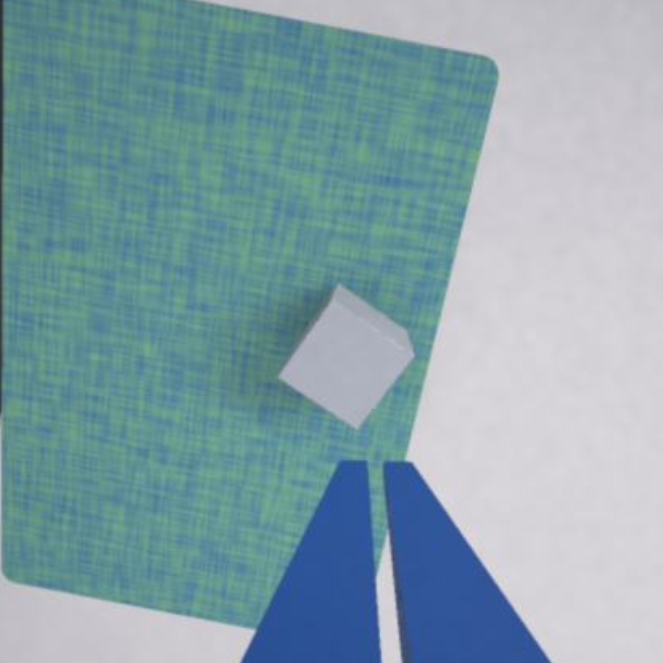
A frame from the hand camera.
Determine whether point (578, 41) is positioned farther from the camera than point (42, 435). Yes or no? No.
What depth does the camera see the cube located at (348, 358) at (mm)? 271mm.
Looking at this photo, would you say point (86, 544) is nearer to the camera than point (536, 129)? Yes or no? No.
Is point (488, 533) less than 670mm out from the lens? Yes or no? Yes.
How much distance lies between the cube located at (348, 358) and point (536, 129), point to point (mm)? 175mm.
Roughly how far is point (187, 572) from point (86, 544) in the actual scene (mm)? 80mm.
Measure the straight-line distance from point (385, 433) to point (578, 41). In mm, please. 264mm.
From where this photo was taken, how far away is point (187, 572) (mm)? 382mm.
